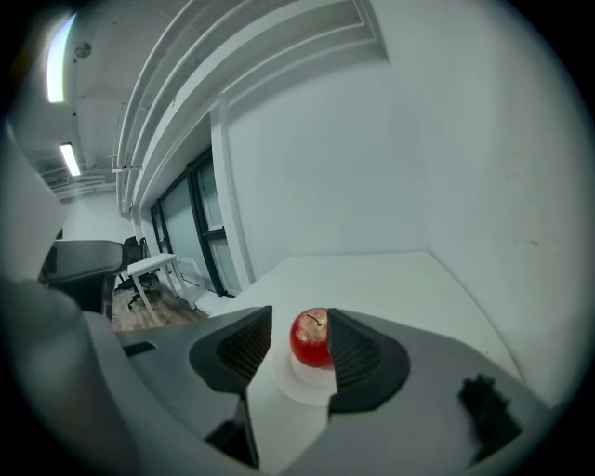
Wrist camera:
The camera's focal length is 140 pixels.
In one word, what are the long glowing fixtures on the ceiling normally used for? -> Lighting
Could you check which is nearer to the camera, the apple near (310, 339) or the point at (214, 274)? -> apple near (310, 339)
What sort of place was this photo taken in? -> An indoor room with white walls
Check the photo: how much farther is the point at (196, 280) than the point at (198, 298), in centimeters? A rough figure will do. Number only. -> 39
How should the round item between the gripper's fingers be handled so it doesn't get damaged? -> Grip it gently around its sides so that it doesn't get bruised.
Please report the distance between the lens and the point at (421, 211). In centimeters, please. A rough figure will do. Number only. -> 41
